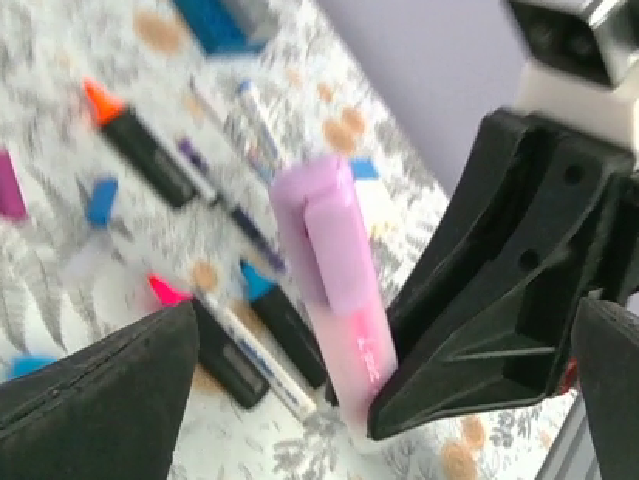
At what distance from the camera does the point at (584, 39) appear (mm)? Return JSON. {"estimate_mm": 212}
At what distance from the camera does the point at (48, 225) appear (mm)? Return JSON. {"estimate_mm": 387}
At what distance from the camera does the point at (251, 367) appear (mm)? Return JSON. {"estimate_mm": 408}
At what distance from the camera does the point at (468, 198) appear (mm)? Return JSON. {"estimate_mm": 246}
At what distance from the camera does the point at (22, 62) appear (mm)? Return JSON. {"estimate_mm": 432}
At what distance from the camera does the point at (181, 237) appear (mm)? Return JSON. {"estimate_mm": 443}
